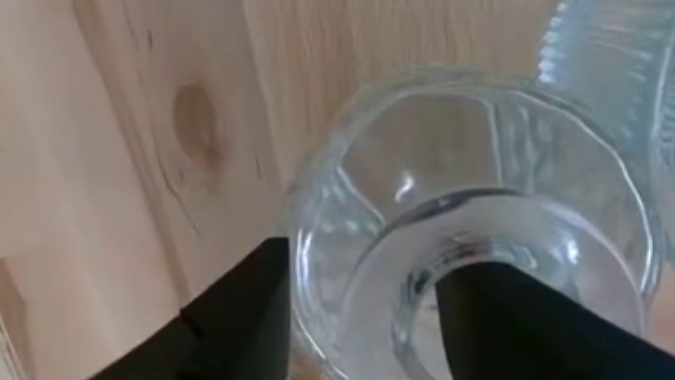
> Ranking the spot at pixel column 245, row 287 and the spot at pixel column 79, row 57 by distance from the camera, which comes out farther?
The spot at pixel column 79, row 57.
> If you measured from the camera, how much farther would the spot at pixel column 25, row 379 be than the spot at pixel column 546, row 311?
19.5 cm.
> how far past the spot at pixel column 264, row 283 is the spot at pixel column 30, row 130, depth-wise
15.1 cm.
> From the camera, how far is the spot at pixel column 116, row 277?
25.4 cm.
